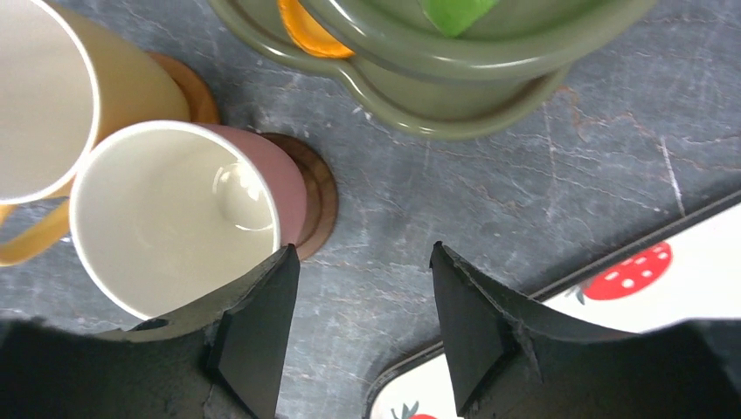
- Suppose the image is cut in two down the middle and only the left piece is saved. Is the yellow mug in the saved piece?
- yes
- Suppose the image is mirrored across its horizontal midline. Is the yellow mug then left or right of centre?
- left
